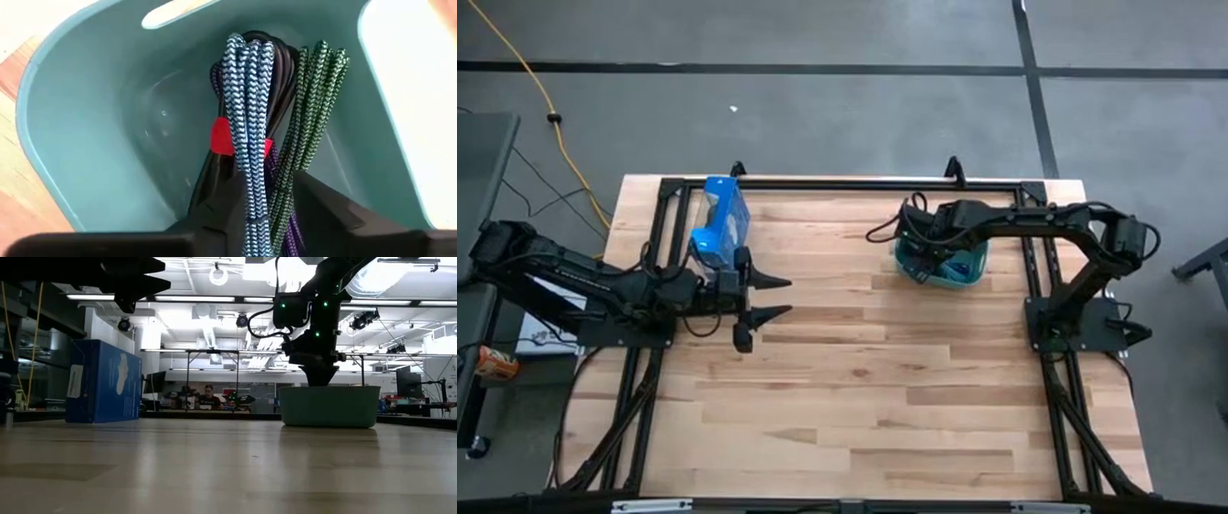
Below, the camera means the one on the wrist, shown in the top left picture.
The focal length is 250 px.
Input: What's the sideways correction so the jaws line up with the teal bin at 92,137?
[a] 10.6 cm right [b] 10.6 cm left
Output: [b] 10.6 cm left
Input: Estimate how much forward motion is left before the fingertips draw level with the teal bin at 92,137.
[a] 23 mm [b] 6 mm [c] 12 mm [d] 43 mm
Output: [d] 43 mm
